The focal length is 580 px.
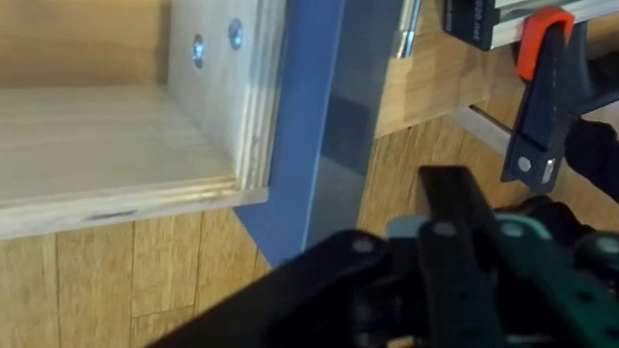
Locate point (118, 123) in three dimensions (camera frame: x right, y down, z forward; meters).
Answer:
(-0.068, -0.018, 0.212)

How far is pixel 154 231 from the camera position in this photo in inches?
44.34

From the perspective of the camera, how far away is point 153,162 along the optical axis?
18.9 centimetres

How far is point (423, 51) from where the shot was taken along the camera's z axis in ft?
1.077

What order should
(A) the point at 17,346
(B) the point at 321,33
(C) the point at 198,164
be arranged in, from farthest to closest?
(A) the point at 17,346 > (C) the point at 198,164 > (B) the point at 321,33

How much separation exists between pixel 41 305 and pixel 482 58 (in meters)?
0.982

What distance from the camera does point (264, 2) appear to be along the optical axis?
169 mm

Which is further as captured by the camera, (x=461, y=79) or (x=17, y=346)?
(x=17, y=346)

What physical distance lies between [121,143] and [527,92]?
0.738 feet

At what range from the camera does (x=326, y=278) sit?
109 mm

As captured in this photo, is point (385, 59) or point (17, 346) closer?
point (385, 59)

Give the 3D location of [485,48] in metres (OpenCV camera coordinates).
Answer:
(0.093, -0.066, 0.300)

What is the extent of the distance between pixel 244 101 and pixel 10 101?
0.096 metres

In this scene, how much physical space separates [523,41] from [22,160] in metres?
0.250

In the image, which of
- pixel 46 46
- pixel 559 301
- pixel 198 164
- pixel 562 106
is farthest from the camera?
pixel 562 106

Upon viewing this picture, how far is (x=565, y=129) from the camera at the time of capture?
31.8 cm

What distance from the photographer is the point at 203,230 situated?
1.175m

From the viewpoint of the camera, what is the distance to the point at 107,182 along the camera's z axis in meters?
0.174

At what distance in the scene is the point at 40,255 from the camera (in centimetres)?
103.8

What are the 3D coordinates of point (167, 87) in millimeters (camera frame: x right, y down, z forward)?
(-61, -37, 250)

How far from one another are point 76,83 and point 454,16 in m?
0.195

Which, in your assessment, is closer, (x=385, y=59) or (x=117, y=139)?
(x=385, y=59)

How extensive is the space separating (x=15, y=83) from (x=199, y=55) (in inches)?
2.94
